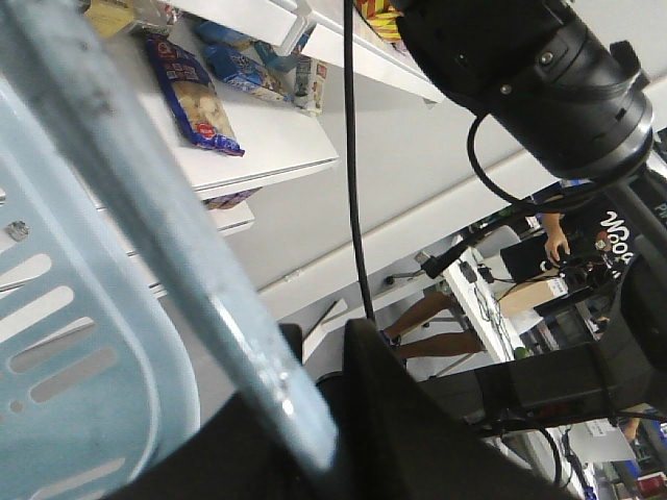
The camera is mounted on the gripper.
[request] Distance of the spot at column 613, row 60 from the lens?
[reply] about 10.2 inches
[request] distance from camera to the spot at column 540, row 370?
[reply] about 15.6 inches
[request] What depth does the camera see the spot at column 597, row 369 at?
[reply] about 14.8 inches
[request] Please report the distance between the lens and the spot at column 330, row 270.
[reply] about 65.7 inches
